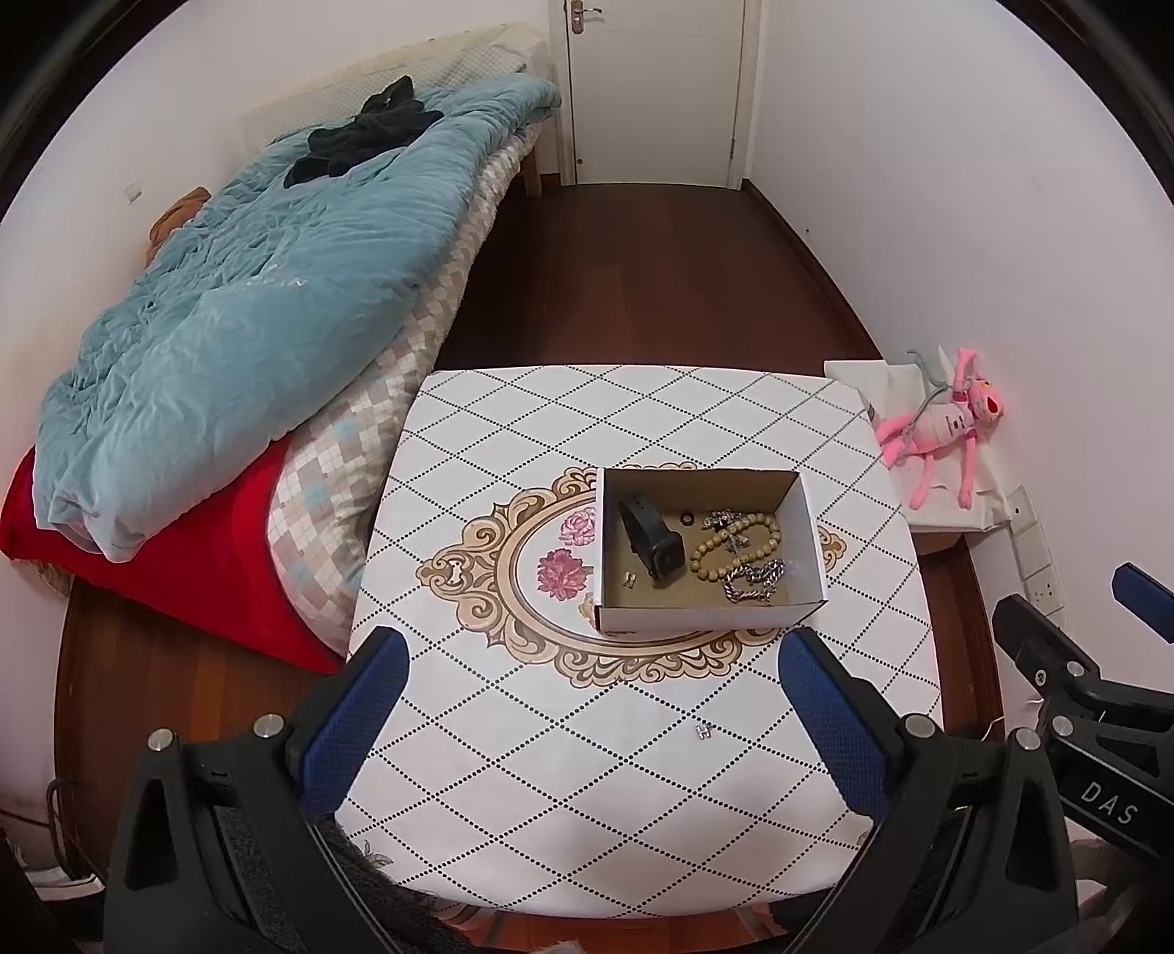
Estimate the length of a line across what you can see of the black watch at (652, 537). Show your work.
Real size: about 8.0 cm
Endpoints: (624, 498), (678, 574)
Size in the image = sqrt((678 - 624)^2 + (574 - 498)^2) = 93 px
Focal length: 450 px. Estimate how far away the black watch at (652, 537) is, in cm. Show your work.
Depth = focal length * real size / size in the image = 450 * 8.0 / 93 = 38.7 cm
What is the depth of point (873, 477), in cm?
43.6
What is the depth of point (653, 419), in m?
0.482
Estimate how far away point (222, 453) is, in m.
0.339
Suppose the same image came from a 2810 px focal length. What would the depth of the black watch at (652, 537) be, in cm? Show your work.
Depth = focal length * real size / size in the image = 2810 * 8.0 / 93 = 241.7 cm
